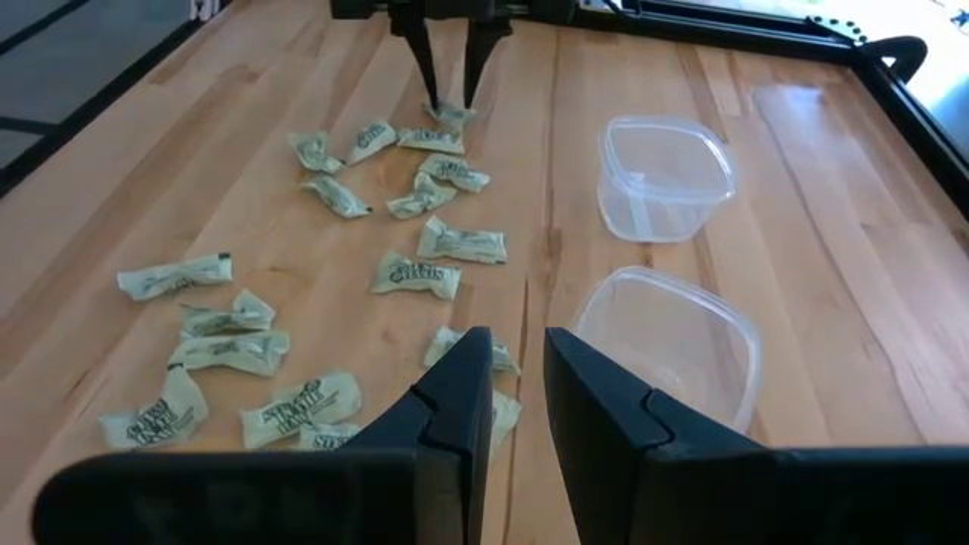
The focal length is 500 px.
Given the packet near 462,244 and the pale green-and-white paper wrapper near 321,401, the closer one to the gripper is the pale green-and-white paper wrapper.
The small wrapper near 167,279 sits twenty-seven centimetres from the gripper's fingertips.
